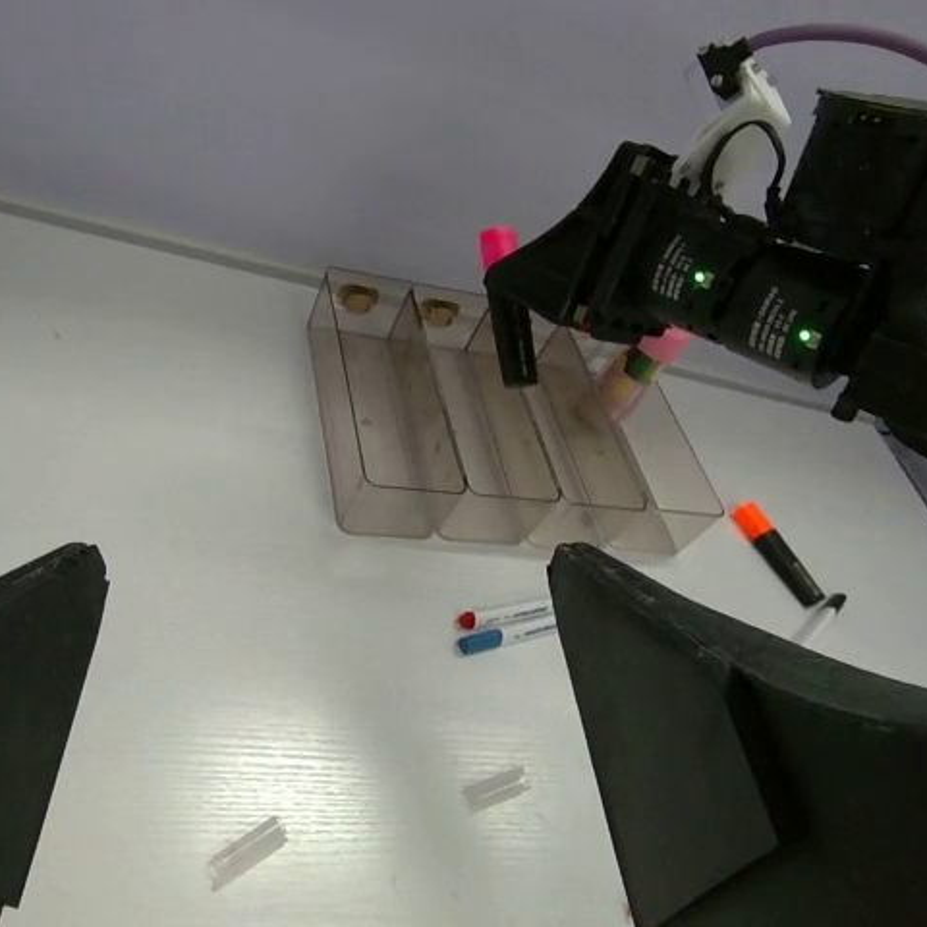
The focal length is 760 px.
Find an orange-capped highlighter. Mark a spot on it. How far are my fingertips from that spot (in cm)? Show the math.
Where the fingertips would meet: at (325, 557), depth ≈ 14.9 cm
Orange-capped highlighter: at (750, 520), depth ≈ 69.5 cm
Ahead = object depth − fingertip depth = 69.5 − 14.9 = 54.6 cm
Right of the fingertips ≈ 37.2 cm
Down from the fingertips ≈ 2.6 cm
Total distance = √(ahead² + right² + down²) = √(54.6² + 37.2² + 2.6²) = 66.1 cm
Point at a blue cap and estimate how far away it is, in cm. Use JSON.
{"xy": [479, 642], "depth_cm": 51.8}
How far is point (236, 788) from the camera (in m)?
0.412
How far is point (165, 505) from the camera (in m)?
0.510
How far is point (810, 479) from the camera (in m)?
0.789
